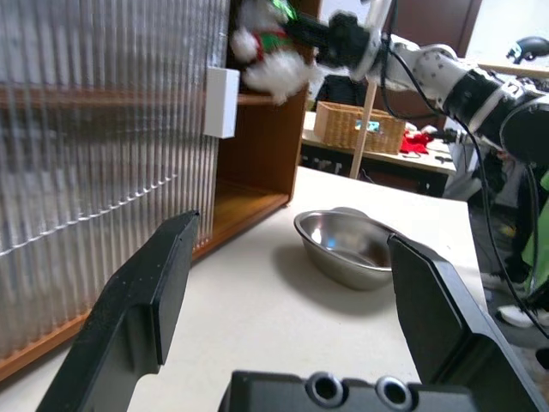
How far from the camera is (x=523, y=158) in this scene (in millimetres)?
334

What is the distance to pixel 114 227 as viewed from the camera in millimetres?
229

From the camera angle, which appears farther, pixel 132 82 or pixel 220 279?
pixel 220 279

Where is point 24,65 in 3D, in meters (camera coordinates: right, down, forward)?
(-0.118, -0.068, 0.159)

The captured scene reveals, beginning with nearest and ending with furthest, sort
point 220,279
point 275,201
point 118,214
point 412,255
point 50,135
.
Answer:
point 412,255, point 50,135, point 118,214, point 220,279, point 275,201

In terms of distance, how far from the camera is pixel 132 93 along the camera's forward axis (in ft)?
0.706

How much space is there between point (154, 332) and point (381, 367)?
22.3 centimetres

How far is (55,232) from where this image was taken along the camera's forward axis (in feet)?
0.634

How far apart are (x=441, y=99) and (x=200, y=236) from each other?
30.8cm

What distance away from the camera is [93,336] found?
0.063 meters

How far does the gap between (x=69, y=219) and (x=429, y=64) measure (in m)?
0.388

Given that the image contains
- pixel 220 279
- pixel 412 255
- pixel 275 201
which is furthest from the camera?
pixel 275 201

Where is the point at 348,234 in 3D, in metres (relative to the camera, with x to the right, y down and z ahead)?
(0.091, 0.033, 0.415)

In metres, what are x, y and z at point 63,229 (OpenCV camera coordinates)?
(-0.123, 0.013, 0.198)

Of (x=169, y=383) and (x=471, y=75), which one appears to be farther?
(x=471, y=75)

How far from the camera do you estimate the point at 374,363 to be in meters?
0.250

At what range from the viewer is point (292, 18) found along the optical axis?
1.240 ft

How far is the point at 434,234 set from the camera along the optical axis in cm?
49.6

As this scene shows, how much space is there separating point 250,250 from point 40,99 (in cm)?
26.8

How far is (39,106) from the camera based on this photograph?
6.61 inches

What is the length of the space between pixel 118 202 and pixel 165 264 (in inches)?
6.79

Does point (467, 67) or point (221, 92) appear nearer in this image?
point (221, 92)

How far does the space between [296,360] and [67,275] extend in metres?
0.165
